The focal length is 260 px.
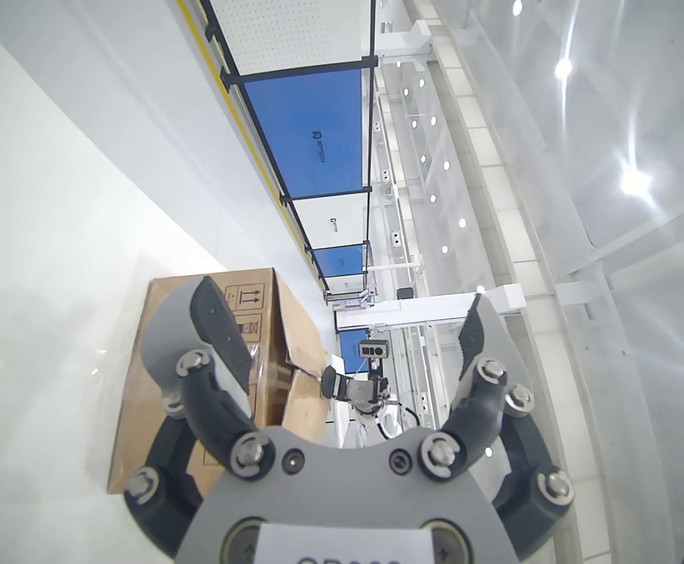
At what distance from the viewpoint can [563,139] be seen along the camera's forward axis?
4.70 meters

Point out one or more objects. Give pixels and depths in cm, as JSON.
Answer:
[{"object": "box", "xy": [288, 331], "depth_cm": 30.6}]

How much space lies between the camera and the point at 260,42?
5.512 feet

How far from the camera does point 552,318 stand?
599.9 centimetres

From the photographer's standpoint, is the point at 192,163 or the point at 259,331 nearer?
the point at 259,331

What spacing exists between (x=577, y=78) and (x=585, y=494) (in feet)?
25.70

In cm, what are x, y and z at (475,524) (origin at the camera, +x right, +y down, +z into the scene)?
(2.6, 5.1, 5.0)

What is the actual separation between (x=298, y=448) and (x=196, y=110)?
2.01 m

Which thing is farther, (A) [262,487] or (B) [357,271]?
(B) [357,271]

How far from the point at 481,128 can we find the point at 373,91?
5.92m

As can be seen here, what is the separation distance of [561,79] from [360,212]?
188.52 inches

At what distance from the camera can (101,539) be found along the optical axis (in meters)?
0.21

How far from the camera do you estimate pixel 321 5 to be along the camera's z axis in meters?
1.51

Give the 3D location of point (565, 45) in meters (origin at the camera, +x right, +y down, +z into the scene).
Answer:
(3.888, -4.264, 3.999)

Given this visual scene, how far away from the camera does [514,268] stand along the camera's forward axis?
6.14m

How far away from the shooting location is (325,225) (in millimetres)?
3775

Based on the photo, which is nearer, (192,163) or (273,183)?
(192,163)

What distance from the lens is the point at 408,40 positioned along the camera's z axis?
21.391ft
